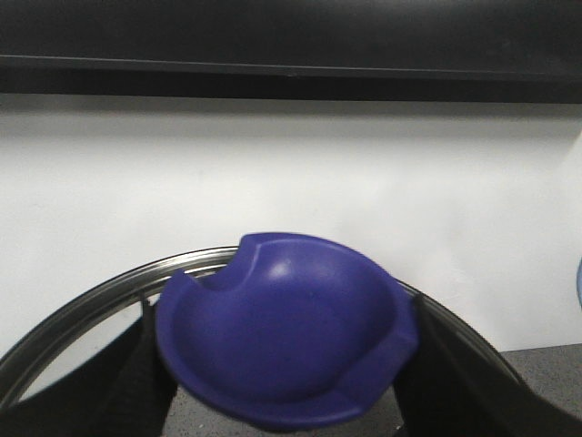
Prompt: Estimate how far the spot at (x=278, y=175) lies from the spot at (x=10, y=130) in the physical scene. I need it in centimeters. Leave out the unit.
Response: 20.6

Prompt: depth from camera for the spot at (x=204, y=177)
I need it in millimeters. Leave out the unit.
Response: 376

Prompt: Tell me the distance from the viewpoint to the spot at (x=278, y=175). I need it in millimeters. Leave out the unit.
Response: 389

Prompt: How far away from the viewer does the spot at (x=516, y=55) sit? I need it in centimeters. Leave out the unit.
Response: 33.7

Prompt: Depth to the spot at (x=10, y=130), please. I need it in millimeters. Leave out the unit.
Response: 334

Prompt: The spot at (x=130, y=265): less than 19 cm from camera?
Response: No

